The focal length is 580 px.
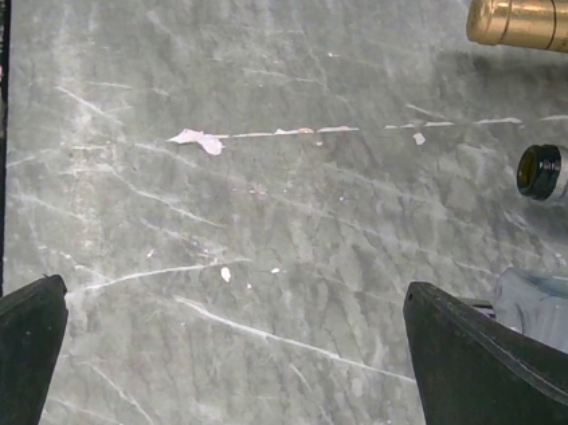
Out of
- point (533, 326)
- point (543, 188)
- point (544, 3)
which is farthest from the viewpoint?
point (544, 3)

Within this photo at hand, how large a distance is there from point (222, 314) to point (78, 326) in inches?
3.33

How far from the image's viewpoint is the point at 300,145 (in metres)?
0.358

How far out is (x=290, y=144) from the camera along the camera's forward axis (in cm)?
35.8

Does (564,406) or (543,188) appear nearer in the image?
(564,406)

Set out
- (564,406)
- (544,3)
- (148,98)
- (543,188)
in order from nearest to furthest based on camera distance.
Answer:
(564,406), (543,188), (544,3), (148,98)

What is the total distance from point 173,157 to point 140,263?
6.8 cm

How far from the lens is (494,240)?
13.73 inches

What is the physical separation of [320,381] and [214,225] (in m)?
0.109

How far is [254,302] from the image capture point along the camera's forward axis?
1.110ft

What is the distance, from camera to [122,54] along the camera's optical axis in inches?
14.47

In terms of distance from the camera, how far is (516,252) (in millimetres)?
348

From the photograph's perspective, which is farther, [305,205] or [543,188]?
[305,205]

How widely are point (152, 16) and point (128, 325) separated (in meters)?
0.196

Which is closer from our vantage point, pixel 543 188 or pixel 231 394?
pixel 543 188

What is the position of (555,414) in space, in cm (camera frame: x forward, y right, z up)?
(7.4, 3.4, -2.6)

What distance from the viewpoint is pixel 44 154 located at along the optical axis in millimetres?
353

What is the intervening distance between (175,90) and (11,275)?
150 millimetres

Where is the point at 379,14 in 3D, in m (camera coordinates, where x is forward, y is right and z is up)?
(0.376, 0.060, 0.126)

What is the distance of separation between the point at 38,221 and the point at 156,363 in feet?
0.368

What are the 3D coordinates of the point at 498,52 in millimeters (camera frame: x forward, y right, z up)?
(372, 133, 100)

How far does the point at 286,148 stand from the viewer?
1.172 feet

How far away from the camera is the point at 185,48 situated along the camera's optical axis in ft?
1.210
